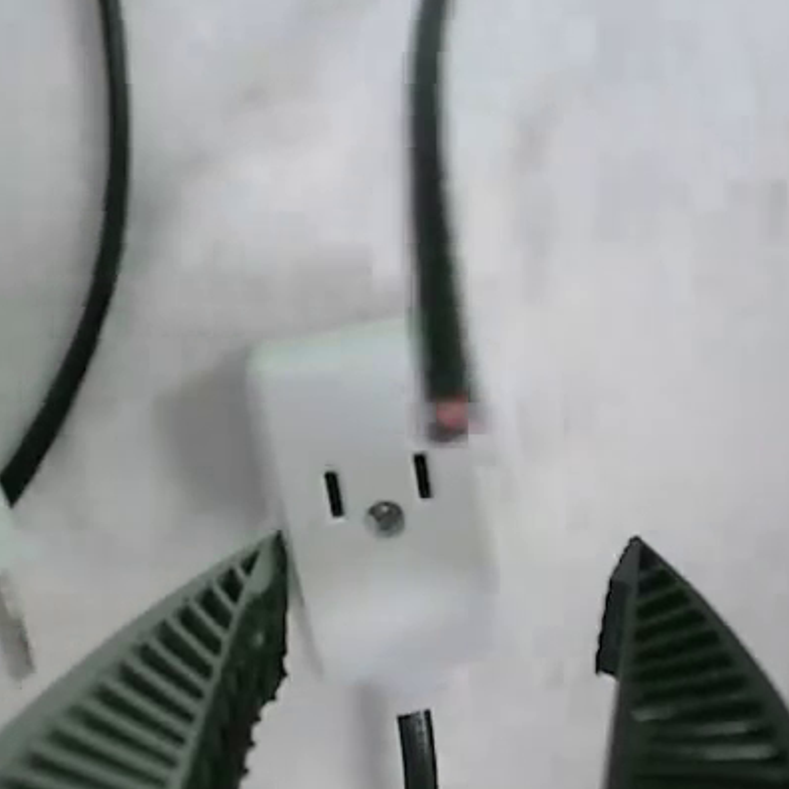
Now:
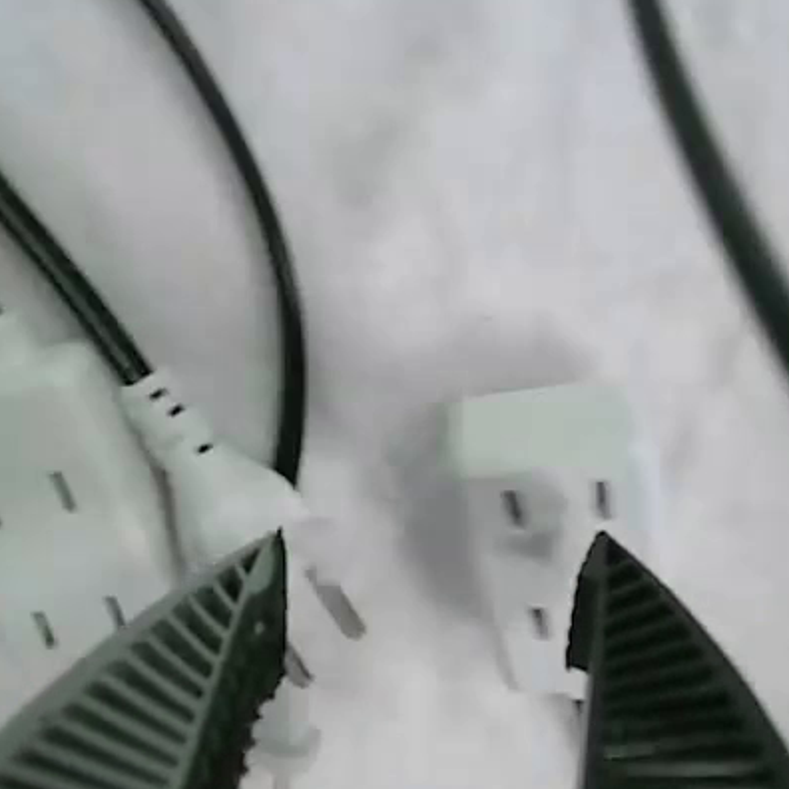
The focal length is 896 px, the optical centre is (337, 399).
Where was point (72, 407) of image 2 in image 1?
out of view
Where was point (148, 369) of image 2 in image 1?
out of view
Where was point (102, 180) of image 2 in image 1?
out of view
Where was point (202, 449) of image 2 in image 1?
out of view
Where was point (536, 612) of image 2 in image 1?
hidden
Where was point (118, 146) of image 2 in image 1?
out of view
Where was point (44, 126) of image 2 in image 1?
out of view
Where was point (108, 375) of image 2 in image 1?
out of view
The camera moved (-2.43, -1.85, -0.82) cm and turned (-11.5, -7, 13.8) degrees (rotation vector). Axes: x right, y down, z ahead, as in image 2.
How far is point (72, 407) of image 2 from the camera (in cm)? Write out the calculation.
Match in image 1: out of view, so can't triangulate
Depth: about 13.4 cm
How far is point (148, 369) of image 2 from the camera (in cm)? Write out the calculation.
Match in image 1: out of view, so can't triangulate
Depth: about 14.1 cm
